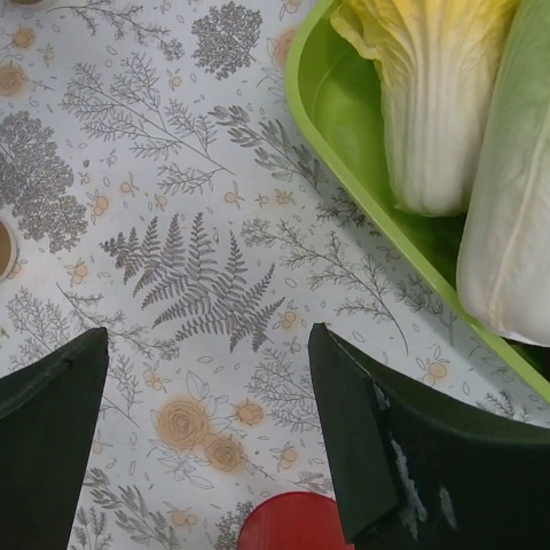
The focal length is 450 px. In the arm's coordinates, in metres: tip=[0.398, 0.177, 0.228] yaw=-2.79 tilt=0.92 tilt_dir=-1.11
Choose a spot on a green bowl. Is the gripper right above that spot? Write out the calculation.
Green bowl: pixel (332, 86)
Where the gripper would land: (252, 315)
Gap right in the picture ≈ 0.063 m
Gap up in the picture ≈ 0.176 m
Picture right, in the arm's axes = (cos(yaw), sin(yaw)) = (cos(-2.79), sin(-2.79)) = (-0.939, -0.344)
Picture up, in the arm's axes = (-sin(yaw), cos(yaw)) = (0.344, -0.939)
Move = gap right × picture right + gap up × picture up = 0.063 × (-0.939, -0.344) + 0.176 × (0.344, -0.939) = (0.001, -0.187) m
New position = tip + move = (0.398, 0.177) + (0.001, -0.187) = (0.399, -0.010) m
Length of the move = √(0.001² + (-0.187)²) = 0.187 m
Lined up (within 0.02 m)? 0.187 ≥ 0.02, so no
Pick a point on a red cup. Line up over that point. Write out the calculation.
Red cup: pixel (295, 520)
Where the gripper would land: (252, 315)
Gap right in the picture ≈ 0.033 m
Gap up in the picture ≈ -0.146 m
Picture right, in the arm's axes = (cos(yaw), sin(yaw)) = (cos(-2.79), sin(-2.79)) = (-0.939, -0.344)
Picture up, in the arm's axes = (-sin(yaw), cos(yaw)) = (0.344, -0.939)
Move = gap right × picture right + gap up × picture up = 0.033 × (-0.939, -0.344) + (-0.146) × (0.344, -0.939) = (-0.081, 0.126) m
New position = tip + move = (0.398, 0.177) + (-0.081, 0.126) = (0.317, 0.303) m
Length of the move = √((-0.081)² + 0.126²) = 0.150 m
Lined up already (within 0.02 m)? 0.150 ≥ 0.02, so no
